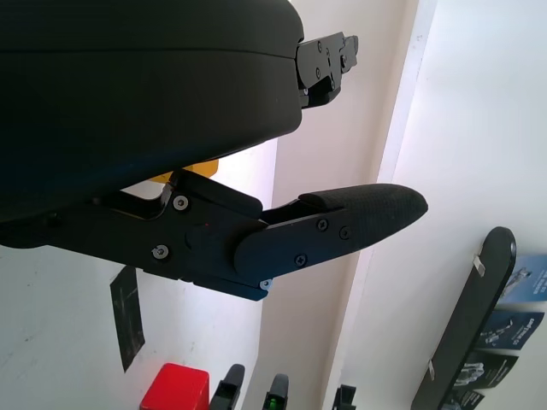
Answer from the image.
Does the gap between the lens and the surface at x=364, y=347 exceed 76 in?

no

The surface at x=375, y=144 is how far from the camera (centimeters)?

93.0 cm

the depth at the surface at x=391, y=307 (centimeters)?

116.9 cm

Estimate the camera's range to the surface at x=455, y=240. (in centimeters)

101.9 cm

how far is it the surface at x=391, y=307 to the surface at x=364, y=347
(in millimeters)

217 mm

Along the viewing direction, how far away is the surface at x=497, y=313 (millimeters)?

1035 mm

